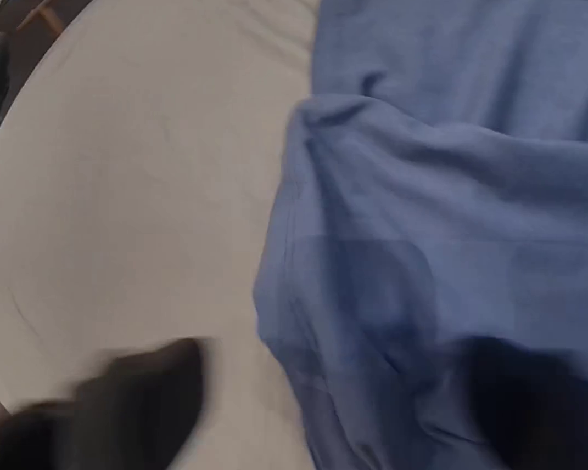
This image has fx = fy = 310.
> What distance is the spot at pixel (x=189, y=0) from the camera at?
Around 30.1 cm.
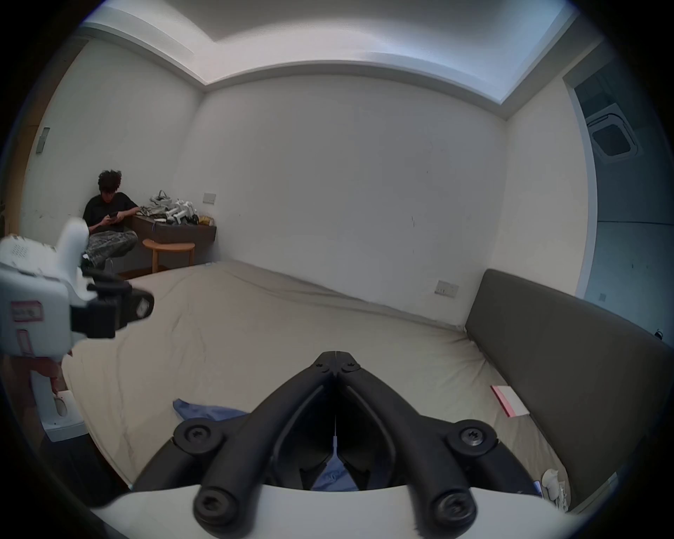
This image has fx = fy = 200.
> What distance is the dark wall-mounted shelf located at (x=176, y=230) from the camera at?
Around 116.7 cm.
